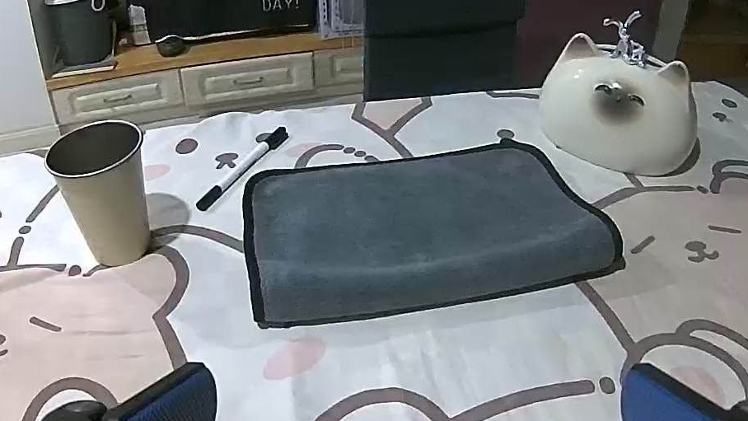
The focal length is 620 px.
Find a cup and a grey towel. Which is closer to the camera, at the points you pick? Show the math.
Cup: pixel (106, 224), depth ≈ 45.1 cm
Grey towel: pixel (472, 224), depth ≈ 52.8 cm
Depths: 45.1 < 52.8
Closer: cup
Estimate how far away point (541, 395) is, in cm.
40.3
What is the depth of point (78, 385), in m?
0.383
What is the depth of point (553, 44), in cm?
212.1
